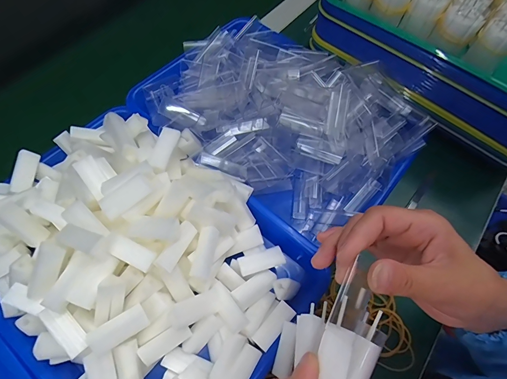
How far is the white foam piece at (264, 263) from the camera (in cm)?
31.8
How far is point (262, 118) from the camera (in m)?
0.364
